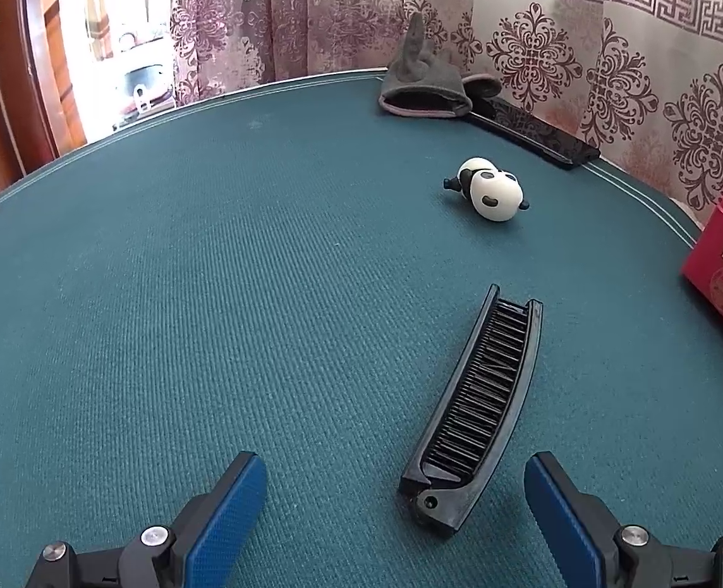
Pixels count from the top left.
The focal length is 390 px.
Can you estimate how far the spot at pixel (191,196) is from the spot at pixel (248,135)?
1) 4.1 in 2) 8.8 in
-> 1)
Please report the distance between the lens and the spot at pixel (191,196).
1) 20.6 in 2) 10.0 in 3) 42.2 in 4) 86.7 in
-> 2)
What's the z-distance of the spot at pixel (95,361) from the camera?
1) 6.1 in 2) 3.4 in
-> 1)
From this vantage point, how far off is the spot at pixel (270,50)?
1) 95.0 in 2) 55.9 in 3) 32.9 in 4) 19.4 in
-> 4)
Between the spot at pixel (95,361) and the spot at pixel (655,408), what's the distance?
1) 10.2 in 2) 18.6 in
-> 1)
